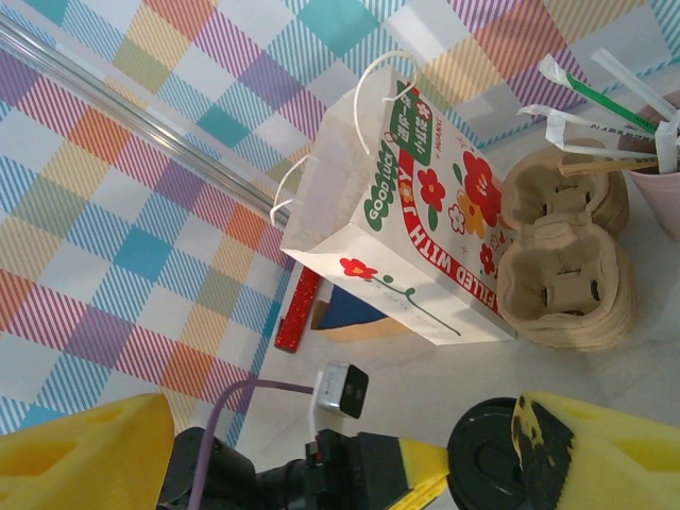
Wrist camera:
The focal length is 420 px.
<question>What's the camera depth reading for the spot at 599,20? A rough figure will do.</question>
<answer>Around 51 centimeters.</answer>
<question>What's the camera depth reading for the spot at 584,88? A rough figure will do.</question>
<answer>Around 34 centimeters.</answer>
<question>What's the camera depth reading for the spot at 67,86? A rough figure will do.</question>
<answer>Around 79 centimeters.</answer>
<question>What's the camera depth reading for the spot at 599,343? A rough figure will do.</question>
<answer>Around 36 centimeters.</answer>
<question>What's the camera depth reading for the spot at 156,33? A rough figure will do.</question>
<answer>Around 68 centimeters.</answer>
